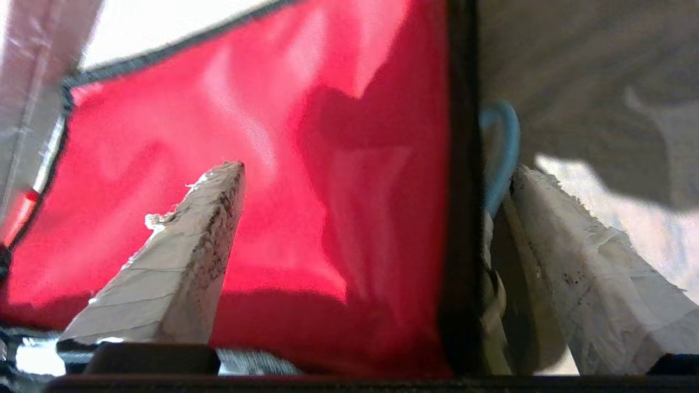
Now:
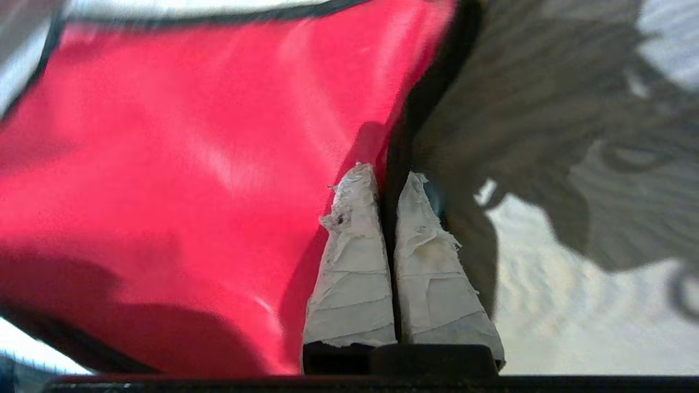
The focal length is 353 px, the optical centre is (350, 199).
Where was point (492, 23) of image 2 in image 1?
out of view
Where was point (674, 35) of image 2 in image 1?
out of view
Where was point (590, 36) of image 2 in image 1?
out of view
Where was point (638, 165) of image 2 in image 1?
out of view
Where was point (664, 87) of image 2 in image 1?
out of view
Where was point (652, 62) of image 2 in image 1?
out of view
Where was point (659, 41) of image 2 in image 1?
out of view
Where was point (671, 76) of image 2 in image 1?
out of view
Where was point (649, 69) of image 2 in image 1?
out of view
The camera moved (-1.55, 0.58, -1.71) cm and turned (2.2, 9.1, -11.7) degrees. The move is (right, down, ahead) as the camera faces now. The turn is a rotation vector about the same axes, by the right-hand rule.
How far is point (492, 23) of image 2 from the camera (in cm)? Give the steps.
In image 1: out of view, so can't triangulate
Depth ≈ 18.8 cm
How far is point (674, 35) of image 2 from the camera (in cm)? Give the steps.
In image 1: out of view, so can't triangulate
Depth ≈ 16.9 cm
